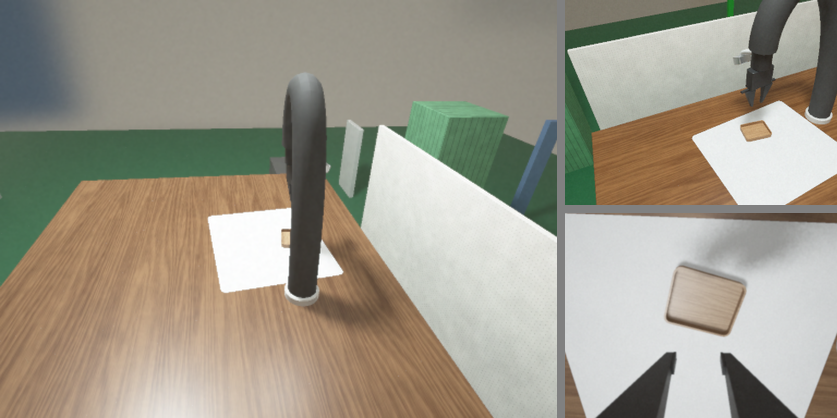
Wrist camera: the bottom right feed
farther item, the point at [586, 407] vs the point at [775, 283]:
The point at [586, 407].
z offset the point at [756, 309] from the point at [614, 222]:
42 mm.
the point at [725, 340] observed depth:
273 mm.
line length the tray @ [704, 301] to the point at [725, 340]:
69 mm.
